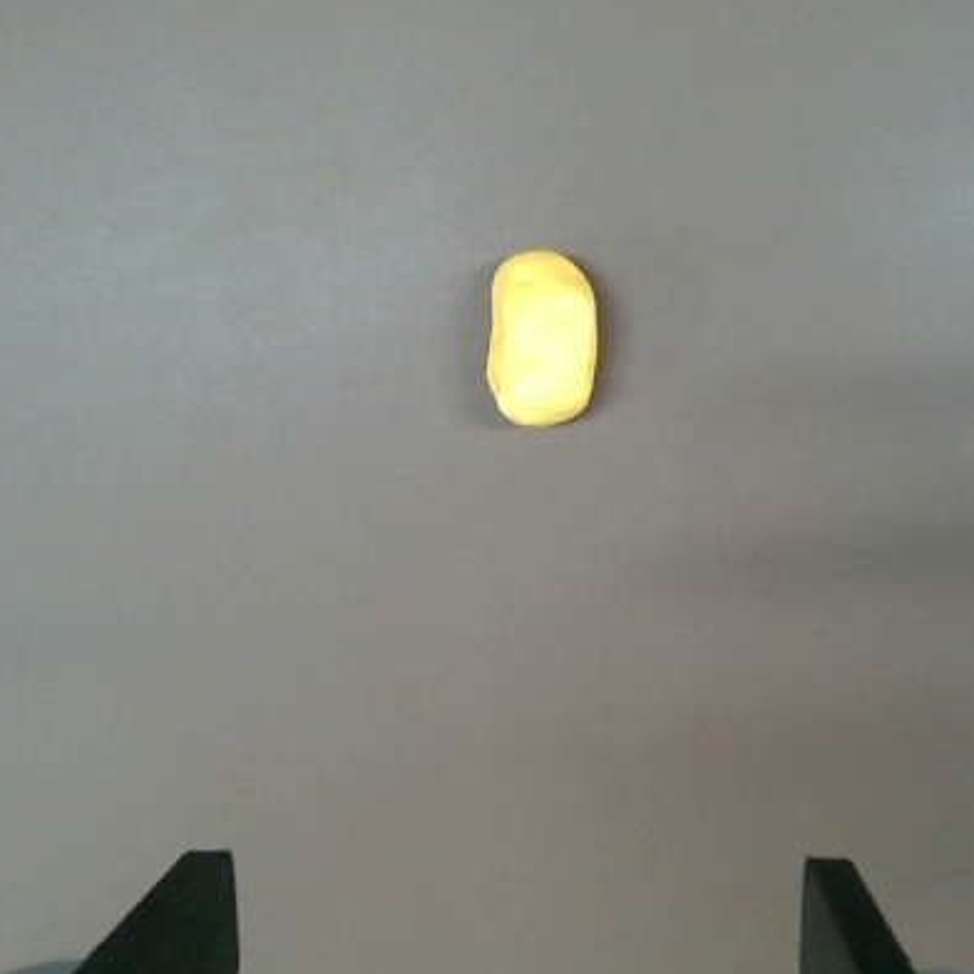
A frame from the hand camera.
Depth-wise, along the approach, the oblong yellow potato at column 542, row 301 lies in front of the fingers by 0.339 metres.
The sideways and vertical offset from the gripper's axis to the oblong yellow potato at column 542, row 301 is 0.010 metres to the left and 0.161 metres up.
